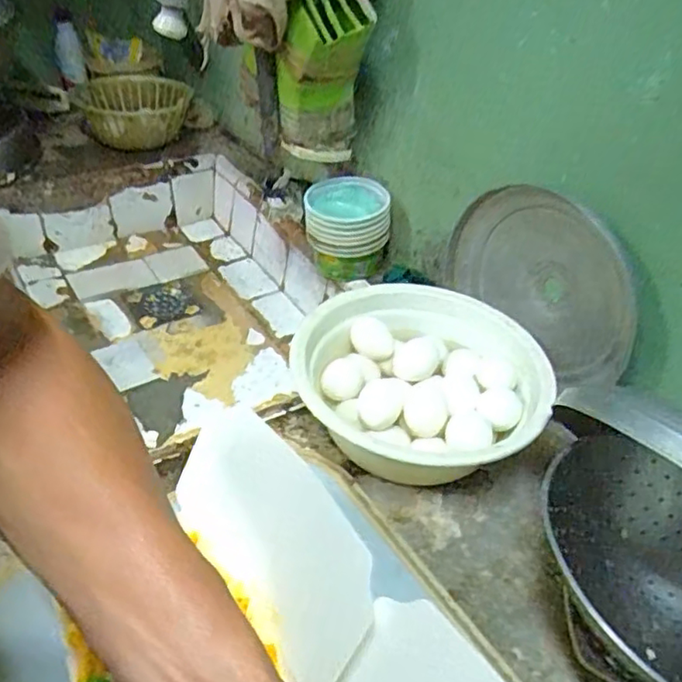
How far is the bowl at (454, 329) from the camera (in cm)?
64.6
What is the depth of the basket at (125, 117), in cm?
114.9
